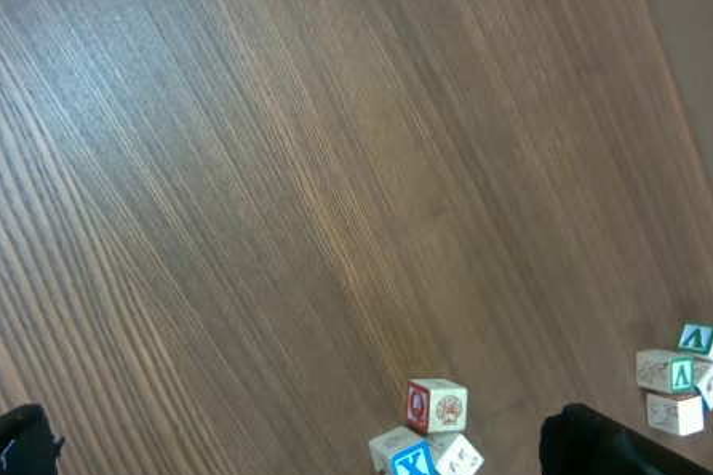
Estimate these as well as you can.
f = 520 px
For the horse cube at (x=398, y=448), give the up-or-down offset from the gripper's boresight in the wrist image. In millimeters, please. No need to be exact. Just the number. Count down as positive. 198
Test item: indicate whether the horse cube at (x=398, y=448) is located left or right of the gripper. right
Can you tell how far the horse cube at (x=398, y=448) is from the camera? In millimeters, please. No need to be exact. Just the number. 344
